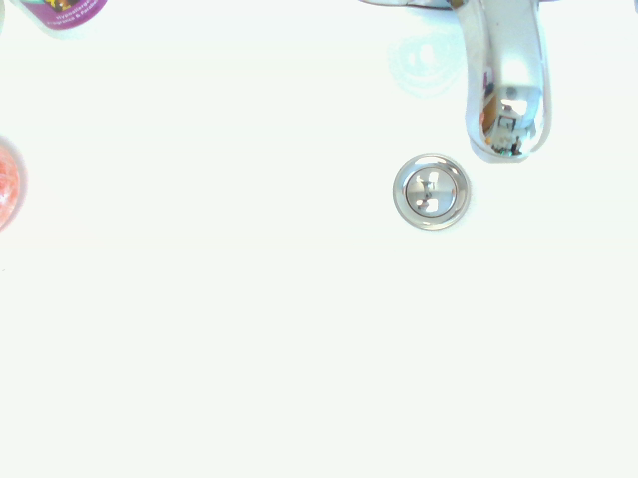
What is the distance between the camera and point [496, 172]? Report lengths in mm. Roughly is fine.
457 millimeters
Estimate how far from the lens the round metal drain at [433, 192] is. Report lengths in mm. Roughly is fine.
454 millimeters
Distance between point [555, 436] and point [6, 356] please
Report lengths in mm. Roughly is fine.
419 millimeters
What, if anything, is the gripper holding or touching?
No gripper is clearly visible, and nothing is seen being held.
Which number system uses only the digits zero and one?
Binary
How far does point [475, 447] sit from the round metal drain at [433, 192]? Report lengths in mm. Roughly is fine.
190 millimeters
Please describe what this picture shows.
The picture shows a bright white sink basin with a shiny metal faucet and a round metal drain, with a purple-labelled container and a reddish object partly visible at the left.
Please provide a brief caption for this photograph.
White sink with chrome faucet
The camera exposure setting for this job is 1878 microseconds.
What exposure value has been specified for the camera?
1878 microseconds
